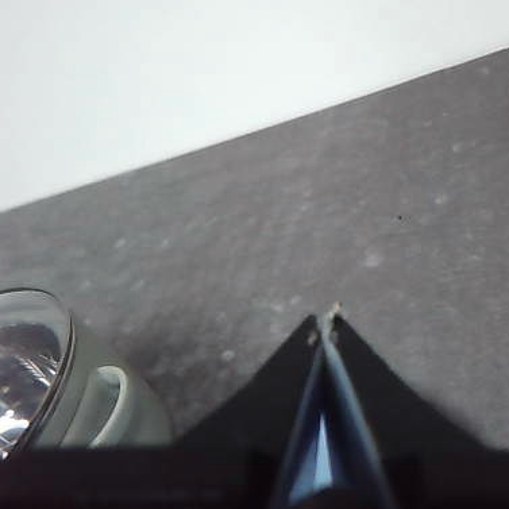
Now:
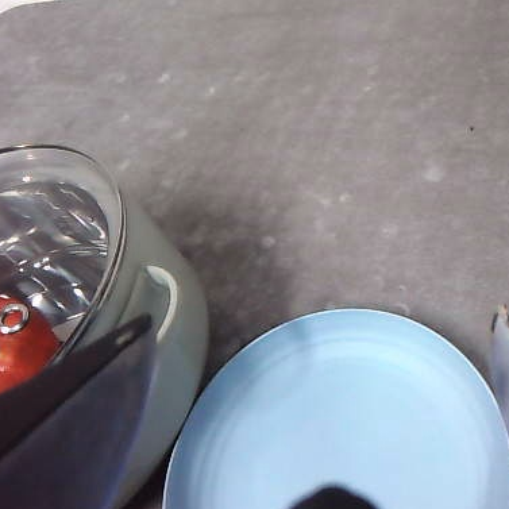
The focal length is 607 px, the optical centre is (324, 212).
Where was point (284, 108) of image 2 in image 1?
[232, 241]
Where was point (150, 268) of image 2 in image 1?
[101, 368]
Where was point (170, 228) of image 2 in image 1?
[133, 368]
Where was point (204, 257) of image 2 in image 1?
[167, 384]
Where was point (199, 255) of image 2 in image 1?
[162, 385]
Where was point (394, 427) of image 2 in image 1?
hidden
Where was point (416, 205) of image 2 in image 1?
[361, 290]
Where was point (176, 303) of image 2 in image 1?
[124, 388]
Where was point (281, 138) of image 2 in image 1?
[232, 265]
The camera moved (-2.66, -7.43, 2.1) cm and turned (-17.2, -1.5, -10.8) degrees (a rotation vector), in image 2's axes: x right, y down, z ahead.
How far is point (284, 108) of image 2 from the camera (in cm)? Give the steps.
Same point in image 1: (232, 241)
Lens distortion: small
Corrected for the turn = (232, 241) rotated by (17.2, 1.5, 10.8) degrees = (259, 40)
Shift in y = 40 − 108 = -68 px
Pixels from centre = 40 − 212 = -172 px
Depth = (focal length × move down − pixels from centre × move ahead) ÷ shift = (607 × (-7.43) − (-172) × 2.1) ÷ (-68) = (-4510.01 − (-361.2)) ÷ (-68) = -4148.81 ÷ (-68) = 61.0 cm
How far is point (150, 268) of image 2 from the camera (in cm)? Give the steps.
Same point in image 1: (101, 368)
Lens distortion: small
Corrected for the turn = (101, 368) rotated by (17.2, 1.5, 10.8) degrees = (116, 141)
Shift in y = 141 − 268 = -127 px
Pixels from centre = 141 − 212 = -71 px
Depth = (focal length × move down − pixels from centre × move ahead) ÷ shift = (607 × (-7.43) − (-71) × 2.1) ÷ (-127) = (-4510.01 − (-149.1)) ÷ (-127) = -4360.91 ÷ (-127) = 34.3 cm
